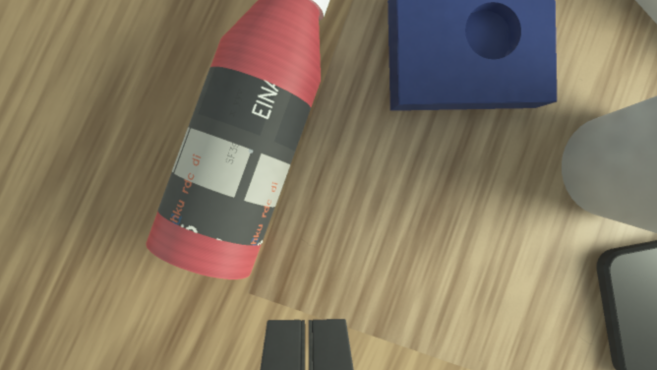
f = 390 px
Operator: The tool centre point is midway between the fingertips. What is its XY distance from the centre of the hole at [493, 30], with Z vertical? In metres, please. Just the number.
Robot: 0.148
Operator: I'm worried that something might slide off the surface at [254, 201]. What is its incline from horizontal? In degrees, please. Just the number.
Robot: 42
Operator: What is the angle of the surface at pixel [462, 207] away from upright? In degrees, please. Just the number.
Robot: 90
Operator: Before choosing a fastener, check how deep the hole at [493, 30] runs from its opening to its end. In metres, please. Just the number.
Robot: 0.009
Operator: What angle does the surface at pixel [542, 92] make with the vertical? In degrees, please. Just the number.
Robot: 90
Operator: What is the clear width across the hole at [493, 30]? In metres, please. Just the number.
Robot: 0.027
